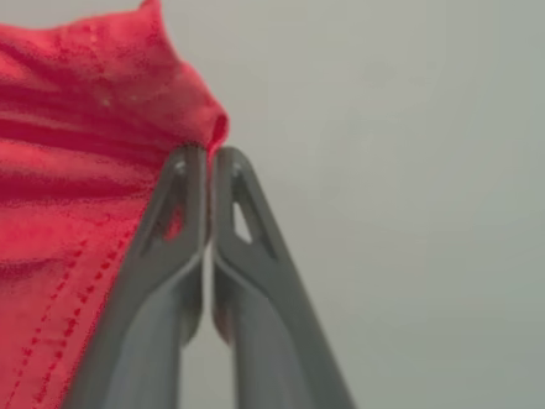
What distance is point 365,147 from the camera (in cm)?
37.3

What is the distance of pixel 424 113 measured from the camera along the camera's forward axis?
377mm

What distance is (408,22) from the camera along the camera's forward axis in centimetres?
35.7

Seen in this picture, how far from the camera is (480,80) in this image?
1.225ft

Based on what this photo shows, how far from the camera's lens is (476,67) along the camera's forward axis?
370 mm

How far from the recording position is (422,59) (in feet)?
1.201

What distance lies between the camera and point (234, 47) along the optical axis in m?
0.349

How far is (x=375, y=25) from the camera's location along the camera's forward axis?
355mm
